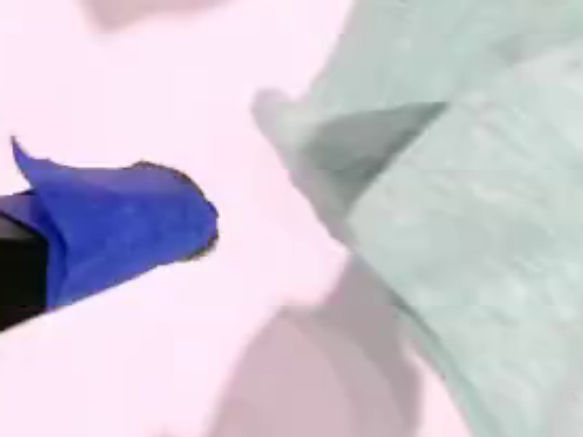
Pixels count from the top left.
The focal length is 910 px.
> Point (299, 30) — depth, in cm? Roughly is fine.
It's about 21 centimetres away.
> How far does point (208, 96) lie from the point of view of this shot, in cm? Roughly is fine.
It's about 22 centimetres away.
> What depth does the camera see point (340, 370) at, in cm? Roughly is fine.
About 19 centimetres from the camera.
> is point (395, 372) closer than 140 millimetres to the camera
Nope.
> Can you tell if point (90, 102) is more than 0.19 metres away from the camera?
Yep.
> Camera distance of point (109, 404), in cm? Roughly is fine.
The depth is 22 centimetres.
